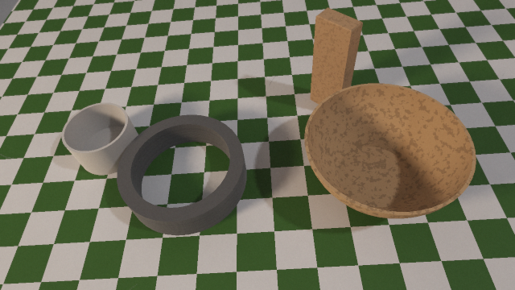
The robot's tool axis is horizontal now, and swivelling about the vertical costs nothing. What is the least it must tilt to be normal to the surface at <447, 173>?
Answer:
30°
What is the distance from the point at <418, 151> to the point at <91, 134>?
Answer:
277 mm
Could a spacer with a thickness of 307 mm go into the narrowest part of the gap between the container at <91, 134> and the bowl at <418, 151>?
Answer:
nope
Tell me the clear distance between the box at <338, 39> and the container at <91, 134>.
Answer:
159 mm
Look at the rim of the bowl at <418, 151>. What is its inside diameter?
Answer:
106 mm
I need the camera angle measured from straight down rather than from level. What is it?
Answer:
37°
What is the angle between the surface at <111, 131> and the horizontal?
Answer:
1°
